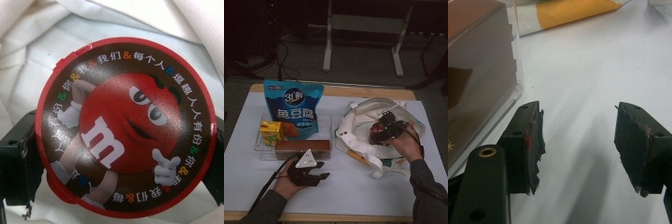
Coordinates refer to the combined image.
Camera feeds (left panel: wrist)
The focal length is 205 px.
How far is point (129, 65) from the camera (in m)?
0.076
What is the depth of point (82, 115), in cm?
7.7
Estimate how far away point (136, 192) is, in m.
0.075
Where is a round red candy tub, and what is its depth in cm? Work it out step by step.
Position in the image: (126, 126)
Edges: (36, 127), (216, 127)
Apparent size = 216 - 36 = 180 px
Physical size ≈ 6.7 cm
Depth = focal length * physical size / apparent size = 205 * 6.7 / 180 = 7.6 cm
